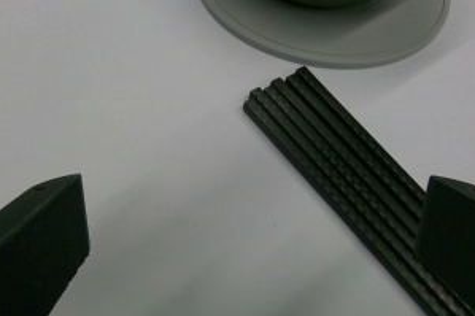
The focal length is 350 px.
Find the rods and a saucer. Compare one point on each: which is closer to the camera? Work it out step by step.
Rods: at (335, 170), depth ≈ 14.9 cm
Saucer: at (329, 38), depth ≈ 18.7 cm
Compare the depths: 14.9 < 18.7
Closer: rods
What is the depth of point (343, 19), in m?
0.195
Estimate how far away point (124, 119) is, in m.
0.162
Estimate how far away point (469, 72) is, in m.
0.185
